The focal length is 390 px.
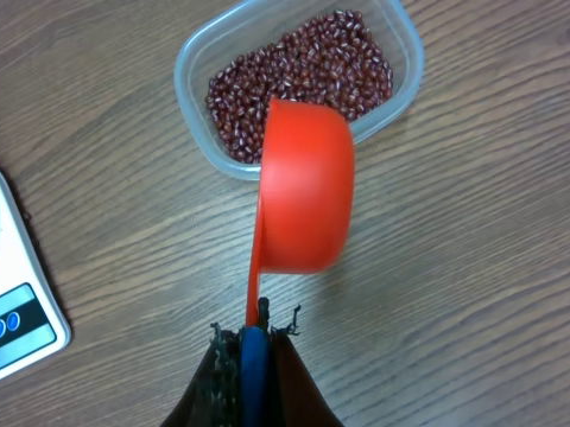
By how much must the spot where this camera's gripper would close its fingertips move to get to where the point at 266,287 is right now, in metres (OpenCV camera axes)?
(-0.010, 0.026, 0.221)

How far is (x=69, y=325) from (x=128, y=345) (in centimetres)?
5.7

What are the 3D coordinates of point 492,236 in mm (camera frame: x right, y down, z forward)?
(162, 18, 310)

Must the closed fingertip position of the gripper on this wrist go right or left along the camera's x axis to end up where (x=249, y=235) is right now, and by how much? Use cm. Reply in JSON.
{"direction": "left", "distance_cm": 2.4}

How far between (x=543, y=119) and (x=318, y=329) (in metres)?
0.24

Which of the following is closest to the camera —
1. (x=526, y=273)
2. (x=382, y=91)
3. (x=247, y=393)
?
(x=247, y=393)

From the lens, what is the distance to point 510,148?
31.4 cm

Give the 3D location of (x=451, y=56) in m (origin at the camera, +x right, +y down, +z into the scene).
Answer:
(0.137, -0.130, 0.323)

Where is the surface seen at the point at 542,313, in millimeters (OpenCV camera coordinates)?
(196, 77, 303)

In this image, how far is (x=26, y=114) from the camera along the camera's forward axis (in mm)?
342

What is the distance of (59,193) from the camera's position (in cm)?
33.3

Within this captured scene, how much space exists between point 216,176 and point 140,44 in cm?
14.3

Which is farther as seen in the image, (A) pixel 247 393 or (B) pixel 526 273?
(B) pixel 526 273

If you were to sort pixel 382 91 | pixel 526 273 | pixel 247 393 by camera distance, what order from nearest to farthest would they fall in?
pixel 247 393 → pixel 382 91 → pixel 526 273

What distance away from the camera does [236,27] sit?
0.877 ft

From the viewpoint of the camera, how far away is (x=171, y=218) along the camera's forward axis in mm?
325

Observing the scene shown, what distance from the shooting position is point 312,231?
0.11 m

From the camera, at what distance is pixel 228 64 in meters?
0.30

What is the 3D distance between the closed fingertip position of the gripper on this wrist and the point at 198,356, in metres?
0.24

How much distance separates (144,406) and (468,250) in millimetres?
292

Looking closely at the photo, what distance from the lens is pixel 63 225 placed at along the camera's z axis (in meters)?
0.33

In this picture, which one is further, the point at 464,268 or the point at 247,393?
the point at 464,268

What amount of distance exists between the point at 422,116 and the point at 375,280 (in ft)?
0.46

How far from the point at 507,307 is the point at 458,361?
56 millimetres

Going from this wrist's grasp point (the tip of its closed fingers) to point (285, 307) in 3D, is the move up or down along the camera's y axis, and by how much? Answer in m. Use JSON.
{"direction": "down", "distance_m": 0.042}

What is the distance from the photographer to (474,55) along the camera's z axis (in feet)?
1.06

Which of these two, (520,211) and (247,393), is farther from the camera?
(520,211)
